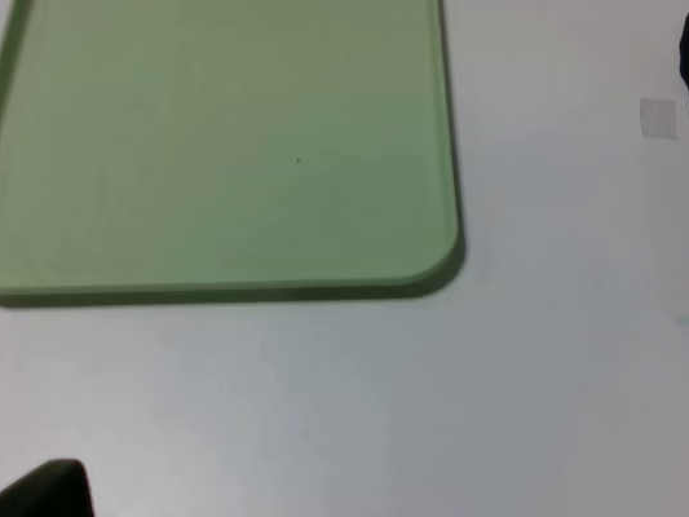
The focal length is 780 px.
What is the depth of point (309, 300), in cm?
39.2
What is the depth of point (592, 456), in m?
0.353
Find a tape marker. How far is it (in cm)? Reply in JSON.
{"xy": [659, 116], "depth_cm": 45.2}
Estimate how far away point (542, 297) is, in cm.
39.4
